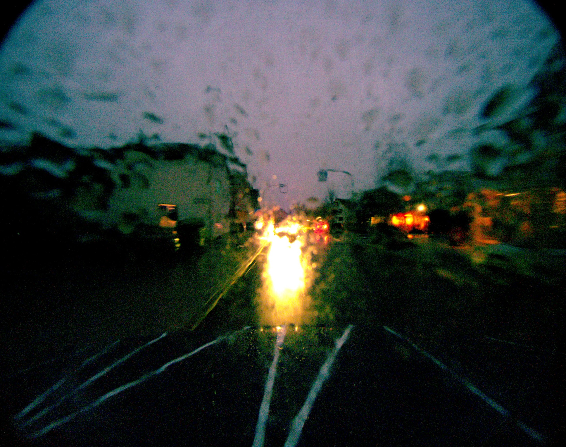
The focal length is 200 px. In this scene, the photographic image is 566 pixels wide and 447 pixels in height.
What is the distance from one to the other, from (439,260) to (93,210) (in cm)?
2119

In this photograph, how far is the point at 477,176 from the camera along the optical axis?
10.7 metres

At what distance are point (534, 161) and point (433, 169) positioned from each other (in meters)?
40.3

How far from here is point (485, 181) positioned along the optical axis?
1013 centimetres

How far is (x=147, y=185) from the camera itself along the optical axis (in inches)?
582

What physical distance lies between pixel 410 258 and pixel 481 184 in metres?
5.98

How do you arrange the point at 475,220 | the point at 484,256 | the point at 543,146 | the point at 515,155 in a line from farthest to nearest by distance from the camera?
the point at 475,220
the point at 515,155
the point at 543,146
the point at 484,256

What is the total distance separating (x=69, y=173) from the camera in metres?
15.1

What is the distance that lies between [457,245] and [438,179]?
32.5 meters

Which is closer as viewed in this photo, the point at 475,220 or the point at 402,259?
the point at 402,259

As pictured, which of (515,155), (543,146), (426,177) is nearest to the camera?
(543,146)

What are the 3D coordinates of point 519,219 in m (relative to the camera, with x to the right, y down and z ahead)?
(9.96, -0.27, 8.40)

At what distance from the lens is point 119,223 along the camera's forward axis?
14538 millimetres

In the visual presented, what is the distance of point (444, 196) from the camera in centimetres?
3680

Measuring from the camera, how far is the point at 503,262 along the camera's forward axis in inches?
201

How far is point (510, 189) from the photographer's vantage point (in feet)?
28.4

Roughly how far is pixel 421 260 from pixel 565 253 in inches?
173

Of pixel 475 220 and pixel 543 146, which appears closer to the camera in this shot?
pixel 543 146

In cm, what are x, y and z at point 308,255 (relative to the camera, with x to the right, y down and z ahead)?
(121, 145, 980)

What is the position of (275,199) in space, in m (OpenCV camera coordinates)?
(-0.95, -2.97, 22.42)

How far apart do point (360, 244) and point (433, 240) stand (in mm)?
5763

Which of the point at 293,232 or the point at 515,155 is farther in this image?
the point at 293,232

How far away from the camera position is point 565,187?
768 centimetres
